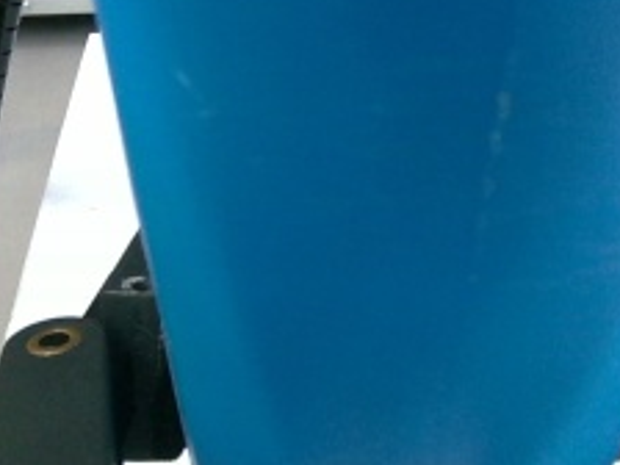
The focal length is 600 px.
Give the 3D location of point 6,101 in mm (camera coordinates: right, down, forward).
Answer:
(-837, -363, 1616)

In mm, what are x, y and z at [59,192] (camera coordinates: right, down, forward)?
(-118, -19, 280)

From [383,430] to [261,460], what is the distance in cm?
1.4

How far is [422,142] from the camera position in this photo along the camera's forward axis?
0.041 m

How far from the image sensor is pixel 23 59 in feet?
5.885

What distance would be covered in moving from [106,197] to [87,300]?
0.206 feet

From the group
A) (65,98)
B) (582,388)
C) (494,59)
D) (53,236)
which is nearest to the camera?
(494,59)

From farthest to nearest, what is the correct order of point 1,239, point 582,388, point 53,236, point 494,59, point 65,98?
point 65,98
point 1,239
point 53,236
point 582,388
point 494,59

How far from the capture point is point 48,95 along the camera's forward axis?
1.645m

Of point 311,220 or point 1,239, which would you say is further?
point 1,239

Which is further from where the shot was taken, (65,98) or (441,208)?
(65,98)

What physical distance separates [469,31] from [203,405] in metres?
0.046

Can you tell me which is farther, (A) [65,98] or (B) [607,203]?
(A) [65,98]

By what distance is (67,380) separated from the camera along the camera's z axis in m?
0.067

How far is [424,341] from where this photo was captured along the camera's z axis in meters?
0.052

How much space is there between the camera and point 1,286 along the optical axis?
3.726 feet

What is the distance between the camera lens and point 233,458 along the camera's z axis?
6.6 cm

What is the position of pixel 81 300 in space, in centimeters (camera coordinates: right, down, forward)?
(-8.8, 2.6, 23.2)

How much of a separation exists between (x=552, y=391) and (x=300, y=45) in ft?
0.133

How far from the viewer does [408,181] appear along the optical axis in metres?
0.043

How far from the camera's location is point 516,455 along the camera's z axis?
6.2 cm
